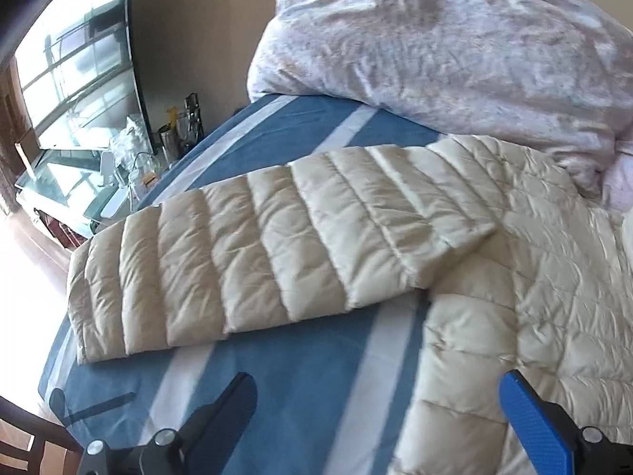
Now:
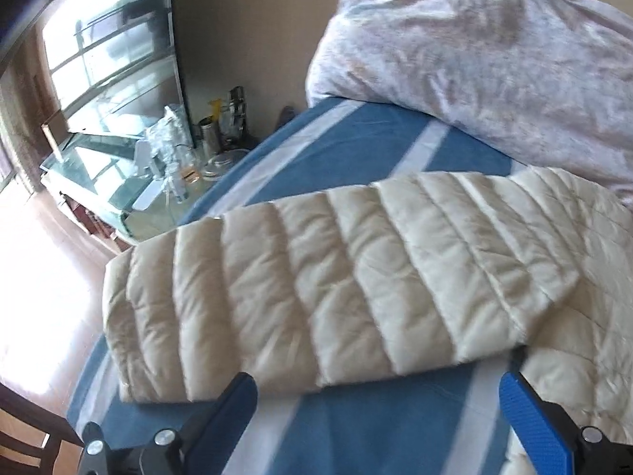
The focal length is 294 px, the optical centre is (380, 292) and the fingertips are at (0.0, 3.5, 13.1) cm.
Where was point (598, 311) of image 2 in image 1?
[522, 262]
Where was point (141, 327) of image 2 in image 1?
[94, 298]
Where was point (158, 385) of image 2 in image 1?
[104, 343]
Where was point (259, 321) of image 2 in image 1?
[180, 282]
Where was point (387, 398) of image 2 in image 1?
[288, 343]
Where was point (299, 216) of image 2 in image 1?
[220, 196]
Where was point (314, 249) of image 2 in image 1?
[229, 222]
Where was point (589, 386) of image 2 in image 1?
[507, 333]
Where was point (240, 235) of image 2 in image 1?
[172, 216]
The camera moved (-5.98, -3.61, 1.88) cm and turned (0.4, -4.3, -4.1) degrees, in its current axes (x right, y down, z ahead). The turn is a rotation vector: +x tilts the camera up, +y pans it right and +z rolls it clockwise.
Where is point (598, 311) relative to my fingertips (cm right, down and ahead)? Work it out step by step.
Same point in image 1: (522, 262)
Lens distortion: too large to triangulate
Estimated depth ≈ 23.3 cm
Right of the camera ≈ 21.9 cm
Down from the camera ≈ 1.9 cm
Offset = (right, down, depth) - fingertips = (21.9, 1.9, 23.3) - (0.0, 3.5, 13.1) = (21.9, -1.6, 10.2) cm
Is that point where the fingertips would close? no
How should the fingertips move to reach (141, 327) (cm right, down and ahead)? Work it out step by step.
Same point in image 1: (94, 298)
Lens distortion: too large to triangulate
Estimated depth ≈ 16.1 cm
Right of the camera ≈ -17.5 cm
Down from the camera ≈ 2.5 cm
Offset = (right, down, depth) - fingertips = (-17.5, 2.5, 16.1) - (0.0, 3.5, 13.1) = (-17.5, -1.0, 3.0) cm
Is that point where the fingertips would close? no
